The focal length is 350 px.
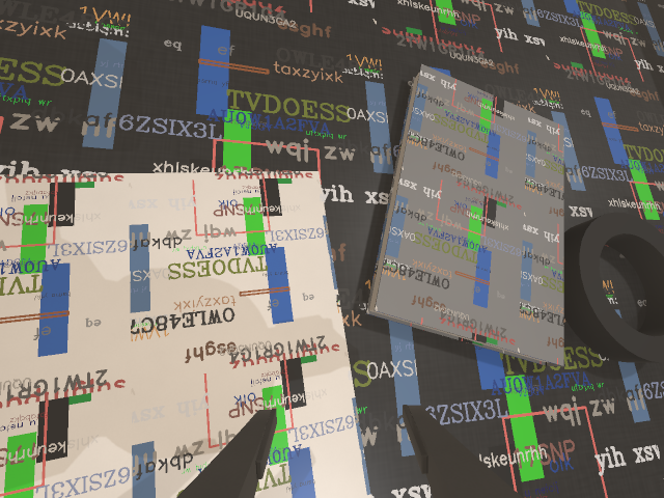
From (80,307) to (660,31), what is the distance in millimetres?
635

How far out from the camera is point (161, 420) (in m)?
0.176

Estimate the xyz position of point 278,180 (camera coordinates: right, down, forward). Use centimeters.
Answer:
(-3.5, -4.5, 23.1)

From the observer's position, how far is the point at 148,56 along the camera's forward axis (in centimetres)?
23.2

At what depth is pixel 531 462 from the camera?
0.222m

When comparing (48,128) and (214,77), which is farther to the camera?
(214,77)

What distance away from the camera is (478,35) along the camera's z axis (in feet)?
1.074

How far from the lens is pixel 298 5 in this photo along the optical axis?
0.279 m

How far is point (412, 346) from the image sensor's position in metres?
0.223

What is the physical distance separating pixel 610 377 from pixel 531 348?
83 mm

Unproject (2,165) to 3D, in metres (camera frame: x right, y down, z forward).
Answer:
(-0.177, -0.045, 0.191)

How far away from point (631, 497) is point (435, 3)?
1.350ft

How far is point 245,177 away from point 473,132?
17.4 centimetres

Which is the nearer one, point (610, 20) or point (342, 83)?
point (342, 83)

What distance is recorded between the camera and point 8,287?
17.6 centimetres

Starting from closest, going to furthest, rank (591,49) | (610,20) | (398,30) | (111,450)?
(111,450), (398,30), (591,49), (610,20)

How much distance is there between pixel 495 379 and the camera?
0.232 m

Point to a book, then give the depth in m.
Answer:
(475, 223), 0.245 m
